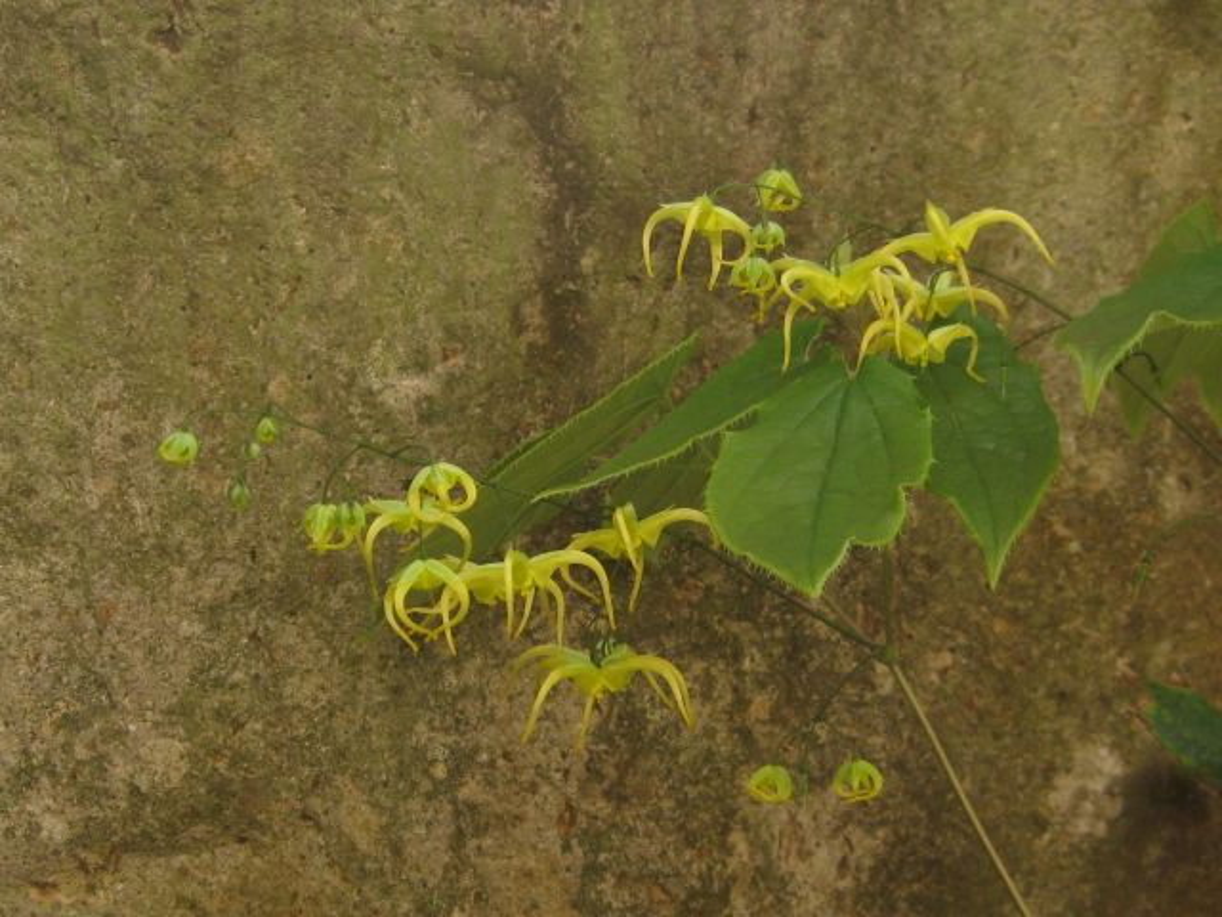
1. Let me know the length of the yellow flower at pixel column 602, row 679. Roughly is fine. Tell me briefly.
4 cm or so.
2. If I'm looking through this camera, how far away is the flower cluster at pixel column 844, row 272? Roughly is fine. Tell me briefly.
50 cm, roughly.
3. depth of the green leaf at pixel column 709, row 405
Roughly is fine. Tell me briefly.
About 50 cm from the camera.
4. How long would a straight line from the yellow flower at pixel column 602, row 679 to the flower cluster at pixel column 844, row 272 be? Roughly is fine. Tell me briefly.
About 11 cm apart.
